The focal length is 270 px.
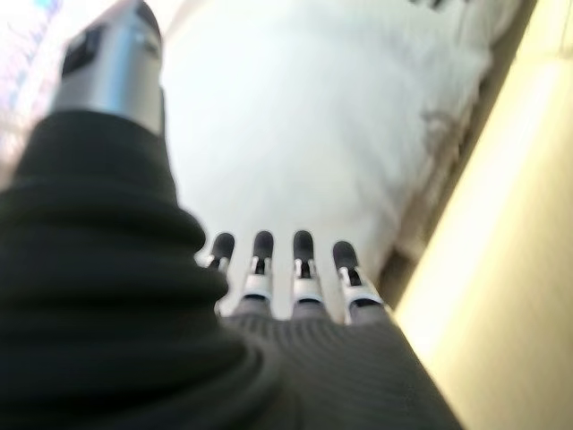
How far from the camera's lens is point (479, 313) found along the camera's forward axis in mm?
529

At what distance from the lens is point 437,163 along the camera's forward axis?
0.443 m

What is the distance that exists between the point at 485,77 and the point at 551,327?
453 millimetres

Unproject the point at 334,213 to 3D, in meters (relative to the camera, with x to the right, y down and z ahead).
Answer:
(0.110, -0.008, 0.405)

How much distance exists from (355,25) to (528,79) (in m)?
0.429

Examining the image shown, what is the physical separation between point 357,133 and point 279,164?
137 mm

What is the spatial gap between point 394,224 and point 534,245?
304mm

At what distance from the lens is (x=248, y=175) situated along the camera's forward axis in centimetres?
45.6

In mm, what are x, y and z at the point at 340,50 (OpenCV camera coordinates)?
(134, -288, 452)

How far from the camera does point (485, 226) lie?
558mm

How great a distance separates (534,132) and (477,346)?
45.1 centimetres

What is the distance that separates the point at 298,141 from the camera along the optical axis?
421 mm

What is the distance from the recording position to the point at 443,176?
464mm

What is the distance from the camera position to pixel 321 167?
0.408 m

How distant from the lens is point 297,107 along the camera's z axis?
42.9 centimetres

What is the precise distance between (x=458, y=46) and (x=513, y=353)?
1.797 ft

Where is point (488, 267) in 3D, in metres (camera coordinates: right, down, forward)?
(0.461, 0.098, 0.538)

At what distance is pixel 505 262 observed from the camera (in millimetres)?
520
